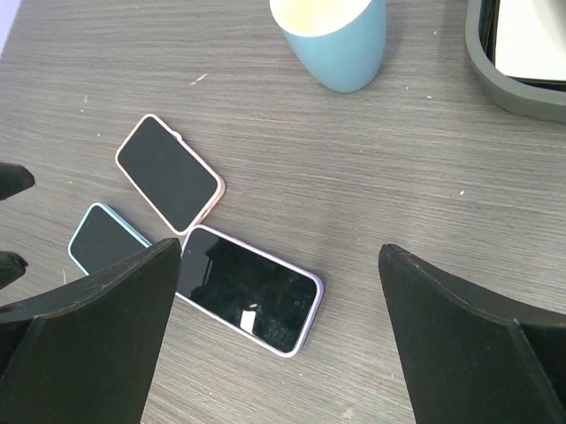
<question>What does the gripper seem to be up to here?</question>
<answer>It seems to be moving in to pick up or arrange the flat black-faced items on the table.</answer>
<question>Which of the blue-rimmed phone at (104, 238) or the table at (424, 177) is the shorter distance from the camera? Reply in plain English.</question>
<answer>The table, I think.</answer>
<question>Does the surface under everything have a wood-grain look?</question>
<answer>Yes, greyish wood grain.</answer>
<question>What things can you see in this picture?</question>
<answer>Three flat phone-like items with black faces, a blue cup, part of a grey-rimmed container, a wood-grain table and dark gripper parts.</answer>
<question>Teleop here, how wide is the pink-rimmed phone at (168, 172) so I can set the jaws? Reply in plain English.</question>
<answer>About 0.076 m, judging by the image.</answer>
